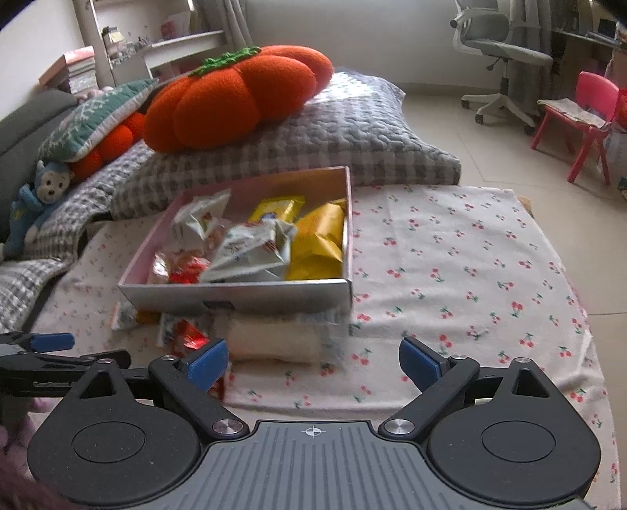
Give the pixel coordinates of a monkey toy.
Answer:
(39,196)

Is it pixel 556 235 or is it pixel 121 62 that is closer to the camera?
pixel 556 235

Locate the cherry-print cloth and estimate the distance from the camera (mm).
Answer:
[470, 274], 269 mm

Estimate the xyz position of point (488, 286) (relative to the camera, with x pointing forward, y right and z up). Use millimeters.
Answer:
(255, 174, -16)

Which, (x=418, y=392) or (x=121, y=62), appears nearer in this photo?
(x=418, y=392)

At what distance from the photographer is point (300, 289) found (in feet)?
0.797

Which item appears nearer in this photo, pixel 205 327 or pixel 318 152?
pixel 205 327

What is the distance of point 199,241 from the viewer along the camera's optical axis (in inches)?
12.02

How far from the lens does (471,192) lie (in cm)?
36.1

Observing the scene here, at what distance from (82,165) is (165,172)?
1.291ft

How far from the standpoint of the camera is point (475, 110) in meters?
1.461

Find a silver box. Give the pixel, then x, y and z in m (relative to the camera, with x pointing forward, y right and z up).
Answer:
(235, 299), at (0.261, -0.073, -0.027)

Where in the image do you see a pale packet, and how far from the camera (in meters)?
(274, 341), 0.240 meters

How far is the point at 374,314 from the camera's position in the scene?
0.851 feet

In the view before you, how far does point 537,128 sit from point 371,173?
158.7 cm

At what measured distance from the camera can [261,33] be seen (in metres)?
1.566

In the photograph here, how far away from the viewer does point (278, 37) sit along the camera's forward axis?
5.234ft

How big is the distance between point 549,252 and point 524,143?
1.329 meters

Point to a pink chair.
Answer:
[587,105]

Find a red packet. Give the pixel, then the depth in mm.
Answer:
[189,337], 225 mm

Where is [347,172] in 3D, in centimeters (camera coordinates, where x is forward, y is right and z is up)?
(35.4, 4.2, 12.4)

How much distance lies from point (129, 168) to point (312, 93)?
48.1 cm

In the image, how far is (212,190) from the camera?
40.0 cm
